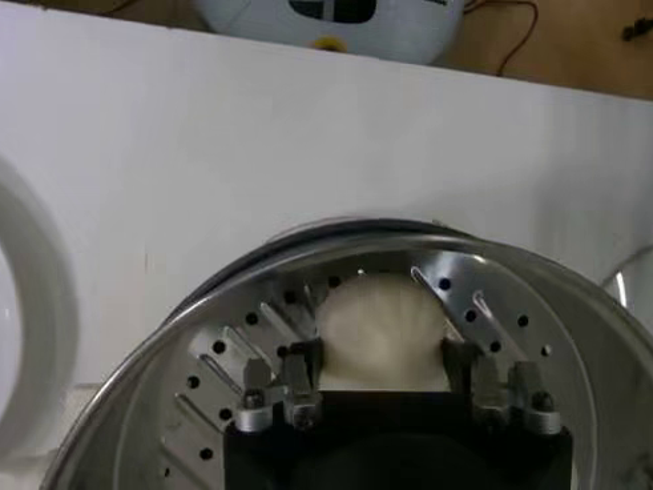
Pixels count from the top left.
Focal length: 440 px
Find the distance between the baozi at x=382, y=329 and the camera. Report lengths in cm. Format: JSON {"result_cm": 23}
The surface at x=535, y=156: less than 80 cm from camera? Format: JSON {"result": true}
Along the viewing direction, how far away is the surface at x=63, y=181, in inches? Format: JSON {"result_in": 14}
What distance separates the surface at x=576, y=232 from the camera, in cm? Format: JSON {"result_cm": 40}
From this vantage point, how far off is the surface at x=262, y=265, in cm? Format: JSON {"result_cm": 17}
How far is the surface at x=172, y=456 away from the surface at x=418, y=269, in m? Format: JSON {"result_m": 0.17}
